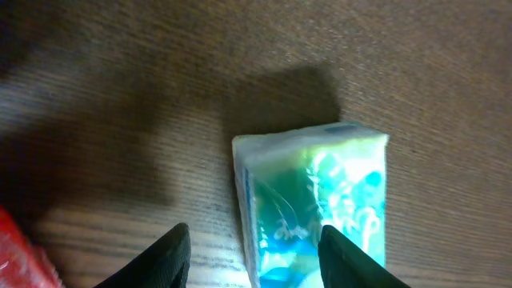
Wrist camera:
1. You're trying to reach the red packet. Move left or right?
left
2. Along the gripper frame's vertical axis, how far is the red packet from where the gripper points?
down: 0.7cm
3. Compute the depth of the red packet in camera coordinates.
9.1cm
